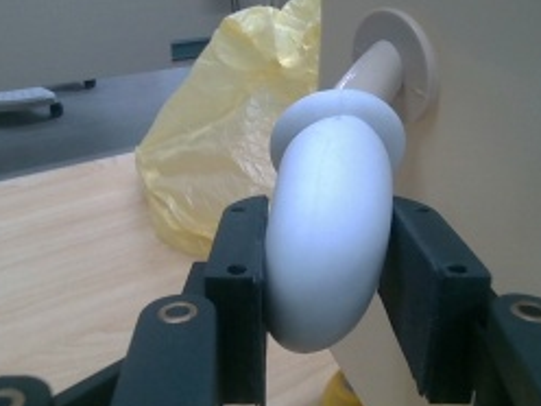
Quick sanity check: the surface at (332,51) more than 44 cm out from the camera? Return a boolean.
False
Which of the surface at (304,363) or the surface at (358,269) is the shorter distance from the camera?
The surface at (358,269)
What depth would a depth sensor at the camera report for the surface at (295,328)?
8.4 cm
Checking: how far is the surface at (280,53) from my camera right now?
34.5 cm
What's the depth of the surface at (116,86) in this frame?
225.6 cm
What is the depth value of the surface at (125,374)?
5.9 cm
